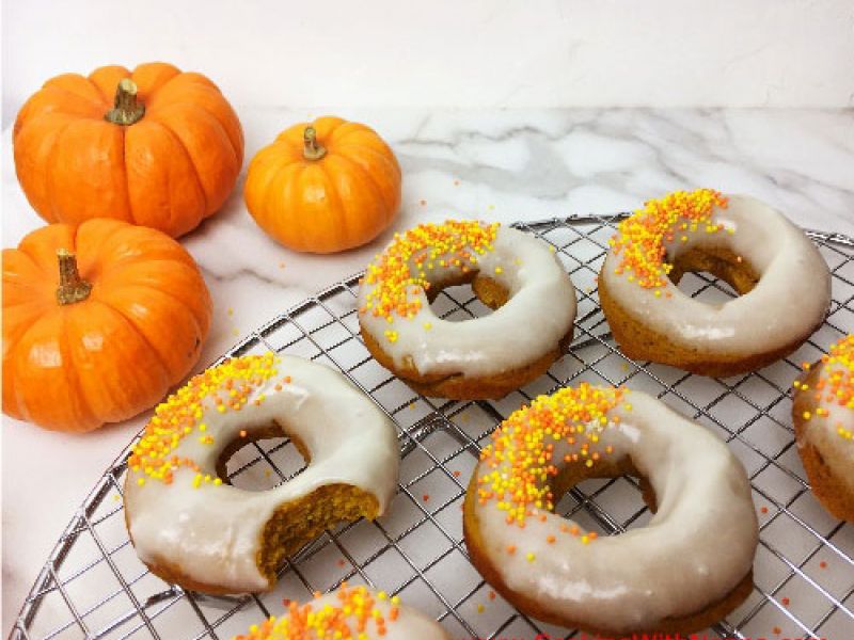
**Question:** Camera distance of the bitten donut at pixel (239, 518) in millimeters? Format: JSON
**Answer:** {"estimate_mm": 377}

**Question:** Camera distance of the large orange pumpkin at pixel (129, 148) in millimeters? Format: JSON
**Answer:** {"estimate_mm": 491}

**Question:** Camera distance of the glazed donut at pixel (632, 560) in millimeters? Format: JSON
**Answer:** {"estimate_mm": 362}

